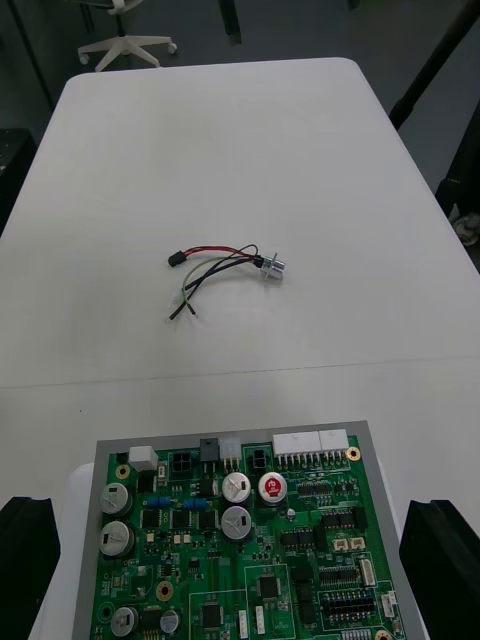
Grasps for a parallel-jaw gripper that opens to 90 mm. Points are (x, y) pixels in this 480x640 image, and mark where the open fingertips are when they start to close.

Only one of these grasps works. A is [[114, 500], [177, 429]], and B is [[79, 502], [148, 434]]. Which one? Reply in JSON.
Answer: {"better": "A", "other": "slips"}

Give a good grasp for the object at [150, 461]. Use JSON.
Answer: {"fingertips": [[144, 438], [148, 486]]}

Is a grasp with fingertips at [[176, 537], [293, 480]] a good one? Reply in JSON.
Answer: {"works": false, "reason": "blocked"}

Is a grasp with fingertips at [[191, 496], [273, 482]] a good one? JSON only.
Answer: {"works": false, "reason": "blocked"}

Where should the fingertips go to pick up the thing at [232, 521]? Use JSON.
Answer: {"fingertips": [[233, 444], [240, 584]]}

